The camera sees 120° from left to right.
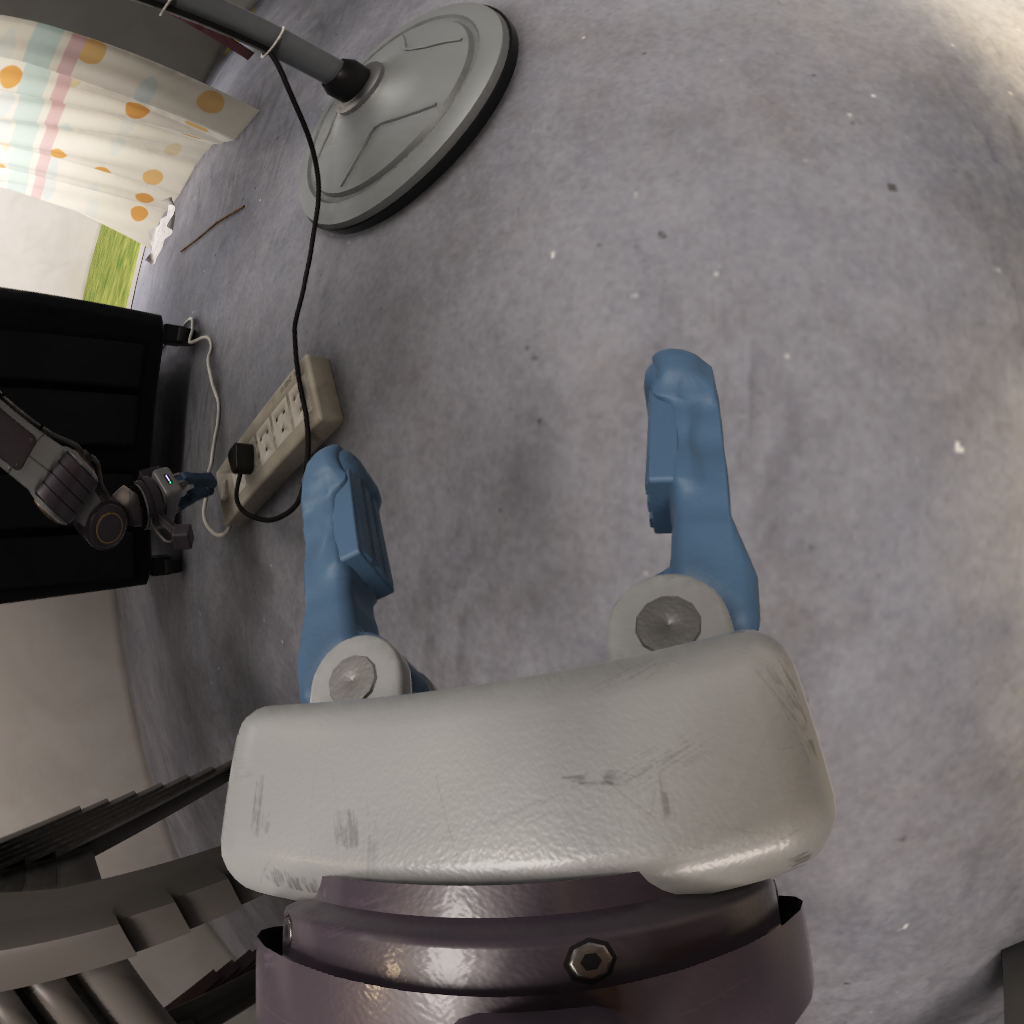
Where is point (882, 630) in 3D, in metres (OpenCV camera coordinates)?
(0.232, 0.074, 0.238)

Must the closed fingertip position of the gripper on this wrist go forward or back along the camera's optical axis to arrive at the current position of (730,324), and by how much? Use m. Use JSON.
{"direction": "forward", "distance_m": 0.167}

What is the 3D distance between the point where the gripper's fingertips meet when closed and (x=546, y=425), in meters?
0.256

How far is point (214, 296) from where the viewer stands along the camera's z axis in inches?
30.61

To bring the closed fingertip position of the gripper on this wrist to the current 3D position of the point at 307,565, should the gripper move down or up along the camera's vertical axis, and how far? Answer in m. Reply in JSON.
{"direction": "down", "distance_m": 0.033}

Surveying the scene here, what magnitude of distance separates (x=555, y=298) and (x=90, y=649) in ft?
6.731

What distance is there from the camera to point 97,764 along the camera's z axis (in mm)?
1300

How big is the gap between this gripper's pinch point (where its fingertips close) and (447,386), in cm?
32.5

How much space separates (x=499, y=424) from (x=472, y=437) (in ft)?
0.097

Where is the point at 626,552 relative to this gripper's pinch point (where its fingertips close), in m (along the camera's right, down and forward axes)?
(0.084, 0.050, 0.217)

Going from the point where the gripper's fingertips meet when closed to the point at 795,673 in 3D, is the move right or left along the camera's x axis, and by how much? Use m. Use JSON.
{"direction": "right", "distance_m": 0.032}

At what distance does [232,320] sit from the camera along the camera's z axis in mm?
712

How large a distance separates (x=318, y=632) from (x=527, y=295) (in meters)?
0.359

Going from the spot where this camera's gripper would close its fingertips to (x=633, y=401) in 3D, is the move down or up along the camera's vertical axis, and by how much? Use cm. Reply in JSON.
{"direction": "up", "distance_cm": 5.7}

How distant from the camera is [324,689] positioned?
7.3cm

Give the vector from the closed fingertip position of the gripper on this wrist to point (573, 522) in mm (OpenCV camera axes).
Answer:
(49, 29, 240)

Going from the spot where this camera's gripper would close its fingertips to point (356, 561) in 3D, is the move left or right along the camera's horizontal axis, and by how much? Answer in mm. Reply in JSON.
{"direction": "left", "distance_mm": 29}

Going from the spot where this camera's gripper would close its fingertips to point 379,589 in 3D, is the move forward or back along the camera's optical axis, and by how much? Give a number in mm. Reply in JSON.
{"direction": "back", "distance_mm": 18}

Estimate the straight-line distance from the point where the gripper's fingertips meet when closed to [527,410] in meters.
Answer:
0.267

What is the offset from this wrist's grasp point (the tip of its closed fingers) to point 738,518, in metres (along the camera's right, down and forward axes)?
(0.150, 0.025, 0.172)
